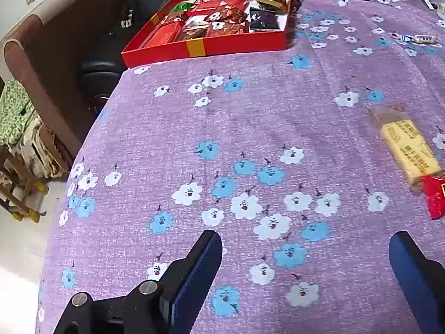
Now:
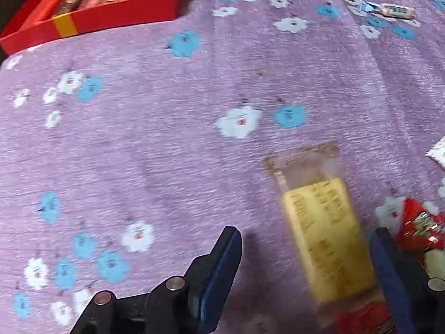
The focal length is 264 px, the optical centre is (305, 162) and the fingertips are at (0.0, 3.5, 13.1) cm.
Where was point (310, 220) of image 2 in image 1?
[398, 137]
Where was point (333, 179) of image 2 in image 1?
[406, 119]
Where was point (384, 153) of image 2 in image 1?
[431, 112]
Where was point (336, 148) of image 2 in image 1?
[404, 108]
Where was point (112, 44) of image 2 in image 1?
[243, 61]
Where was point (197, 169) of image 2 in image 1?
[327, 121]
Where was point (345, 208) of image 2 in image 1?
[416, 132]
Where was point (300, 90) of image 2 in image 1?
[377, 84]
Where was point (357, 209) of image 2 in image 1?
[422, 135]
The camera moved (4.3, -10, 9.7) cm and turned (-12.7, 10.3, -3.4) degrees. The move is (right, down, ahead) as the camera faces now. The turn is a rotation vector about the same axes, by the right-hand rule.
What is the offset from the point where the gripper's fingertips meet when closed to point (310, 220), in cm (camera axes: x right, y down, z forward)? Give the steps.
Same point in image 1: (398, 137)
Lens distortion: small
Without the rotation = (398, 137) rotated by (12.7, -10.3, 3.4) degrees = (353, 82)
Shift in y = 82 − 220 = -138 px
Pixels from centre = 82 − 162 = -80 px
Depth = (focal length × move down − pixels from centre × move ahead) ÷ shift = (264 × (-10) − (-80) × 9.7) ÷ (-138) = (-2640 − (-776)) ÷ (-138) = -1864 ÷ (-138) = 13.5 cm
Right of the camera = (x − centre x) × depth ÷ focal length = (310 − 305) × 13.5 ÷ 264 = 0.3 cm
Down from the camera = (y − centre y) × depth ÷ focal length = (220 − 162) × 13.5 ÷ 264 = 3.0 cm
Offset = (right, down, depth) − fingertips = (0.3, 3.0, 13.5) − (0.0, 3.5, 13.1) = (0.3, -0.5, 0.4) cm
If I closed now, would that point be between the fingertips? maybe
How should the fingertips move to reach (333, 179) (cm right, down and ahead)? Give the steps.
Same point in image 1: (406, 119)
Lens distortion: small
Without the rotation = (406, 119) rotated by (12.7, -10.3, 3.4) degrees = (363, 64)
Shift in y = 64 − 179 = -115 px
Pixels from centre = 64 − 162 = -98 px
Depth = (focal length × move down − pixels from centre × move ahead) ÷ shift = (264 × (-10) − (-98) × 9.7) ÷ (-115) = (-2640 − (-950.6)) ÷ (-115) = -1689.4 ÷ (-115) = 14.7 cm
Right of the camera = (x − centre x) × depth ÷ focal length = (333 − 305) × 14.7 ÷ 264 = 1.6 cm
Down from the camera = (y − centre y) × depth ÷ focal length = (179 − 162) × 14.7 ÷ 264 = 0.9 cm
Offset = (right, down, depth) − fingertips = (1.6, 0.9, 14.7) − (0.0, 3.5, 13.1) = (1.6, -2.6, 1.6) cm
If I closed now, would that point be between the fingertips? no
